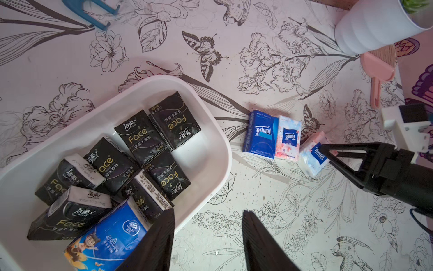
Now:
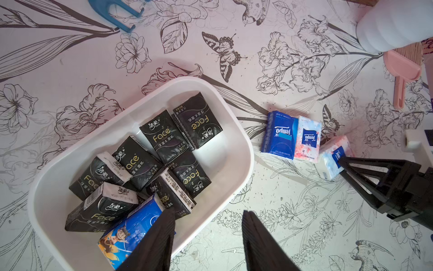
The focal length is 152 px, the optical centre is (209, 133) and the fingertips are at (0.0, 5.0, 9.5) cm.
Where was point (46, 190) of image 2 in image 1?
[6, 196]
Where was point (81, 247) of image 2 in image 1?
[44, 257]
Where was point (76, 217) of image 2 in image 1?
[40, 225]
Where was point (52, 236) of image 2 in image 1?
[10, 247]
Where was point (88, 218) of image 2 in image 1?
[52, 225]
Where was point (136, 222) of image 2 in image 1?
[107, 227]
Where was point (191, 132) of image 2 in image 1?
[168, 132]
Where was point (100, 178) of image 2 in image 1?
[68, 181]
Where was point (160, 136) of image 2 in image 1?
[136, 137]
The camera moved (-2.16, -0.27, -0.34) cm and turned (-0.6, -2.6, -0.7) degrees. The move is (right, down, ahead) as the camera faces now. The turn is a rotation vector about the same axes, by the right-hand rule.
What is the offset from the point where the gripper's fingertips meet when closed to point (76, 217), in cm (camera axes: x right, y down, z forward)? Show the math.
Match in image 1: (40, 225)
Lens distortion: small
With the camera's turn undone = (40, 225) rotated by (0.6, 2.6, 0.7) degrees = (55, 217)
Shift in x = 55 - 76 = -21 px
Pixels from centre = 55 - 209 = -154 px
Depth = (focal length × move right - pixels from centre × move ahead) / shift = (152 × (-2.16) - (-154) × (-0.34)) / (-21) = (-328.32 - 52.36) / (-21) = -380.68 / (-21) = 18.1 cm
Right of the camera ≈ -15.8 cm
Down from the camera ≈ 9.5 cm
Offset = (right, down, depth) - fingertips = (-15.8, 9.5, 18.1) - (0.0, 5.0, 9.5) = (-15.8, 4.5, 8.6) cm
Would the fingertips close on that exact spot? no
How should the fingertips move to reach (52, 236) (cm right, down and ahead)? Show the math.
Match in image 1: (10, 247)
Lens distortion: small
With the camera's turn undone = (10, 247) rotated by (0.6, 2.6, 0.7) degrees = (28, 236)
Shift in x = 28 - 52 = -24 px
Pixels from centre = 28 - 209 = -181 px
Depth = (focal length × move right - pixels from centre × move ahead) / shift = (152 × (-2.16) - (-181) × (-0.34)) / (-24) = (-328.32 - 61.54) / (-24) = -389.86 / (-24) = 16.2 cm
Right of the camera ≈ -16.8 cm
Down from the camera ≈ 10.4 cm
Offset = (right, down, depth) - fingertips = (-16.8, 10.4, 16.2) - (0.0, 5.0, 9.5) = (-16.8, 5.4, 6.7) cm
Would the fingertips close on that exact spot? no
